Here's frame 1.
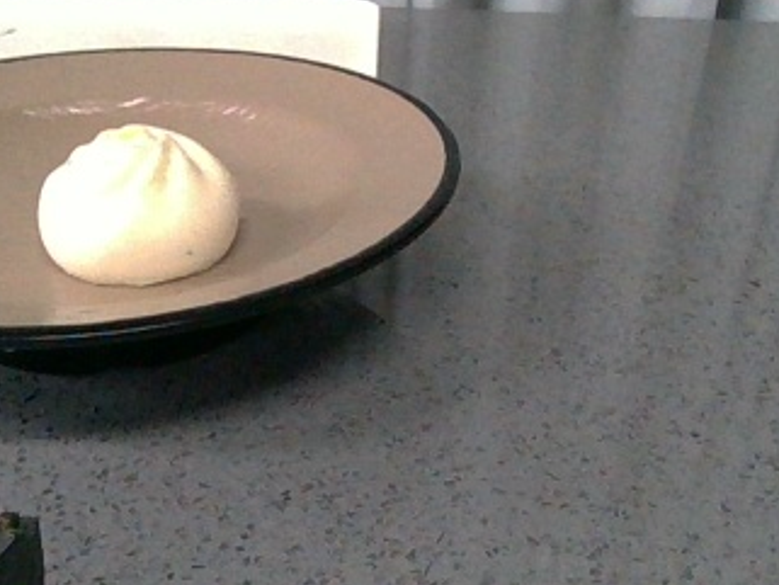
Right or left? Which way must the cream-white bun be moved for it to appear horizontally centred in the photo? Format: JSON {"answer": "right"}
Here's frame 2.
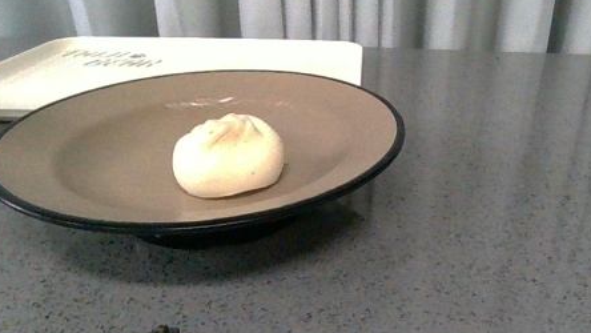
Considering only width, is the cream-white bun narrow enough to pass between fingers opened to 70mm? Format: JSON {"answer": true}
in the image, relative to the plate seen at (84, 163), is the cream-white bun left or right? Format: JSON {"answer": "right"}
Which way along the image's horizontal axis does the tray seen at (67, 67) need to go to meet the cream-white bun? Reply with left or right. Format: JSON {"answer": "right"}
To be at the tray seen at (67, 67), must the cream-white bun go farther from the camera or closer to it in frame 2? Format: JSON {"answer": "farther"}
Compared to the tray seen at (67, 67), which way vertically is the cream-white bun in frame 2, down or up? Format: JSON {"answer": "down"}
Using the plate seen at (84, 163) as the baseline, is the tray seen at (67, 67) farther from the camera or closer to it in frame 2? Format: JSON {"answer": "farther"}
